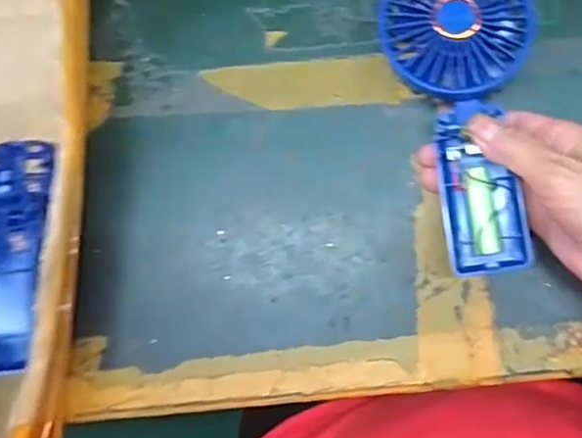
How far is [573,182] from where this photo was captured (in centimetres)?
27.8

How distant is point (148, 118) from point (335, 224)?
0.13 metres

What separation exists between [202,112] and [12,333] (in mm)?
155

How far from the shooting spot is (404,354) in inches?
14.42

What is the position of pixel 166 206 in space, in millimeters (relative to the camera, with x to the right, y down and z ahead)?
(-70, -10, 403)

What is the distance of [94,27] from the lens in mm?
412

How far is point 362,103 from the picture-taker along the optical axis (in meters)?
0.38

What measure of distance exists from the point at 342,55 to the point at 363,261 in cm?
12.9

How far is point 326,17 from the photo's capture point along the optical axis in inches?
15.28

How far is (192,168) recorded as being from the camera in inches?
15.76

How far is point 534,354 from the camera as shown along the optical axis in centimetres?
34.8

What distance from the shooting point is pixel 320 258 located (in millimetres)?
382

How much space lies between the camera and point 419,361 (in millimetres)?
363

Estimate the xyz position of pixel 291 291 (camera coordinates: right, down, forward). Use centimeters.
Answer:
(0.4, 4.1, 38.7)

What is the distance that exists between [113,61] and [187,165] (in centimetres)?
8.1

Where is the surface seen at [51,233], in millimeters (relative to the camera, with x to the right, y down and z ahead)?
(-118, 4, 366)

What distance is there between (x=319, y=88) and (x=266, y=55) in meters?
0.04

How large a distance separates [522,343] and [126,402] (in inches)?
9.04
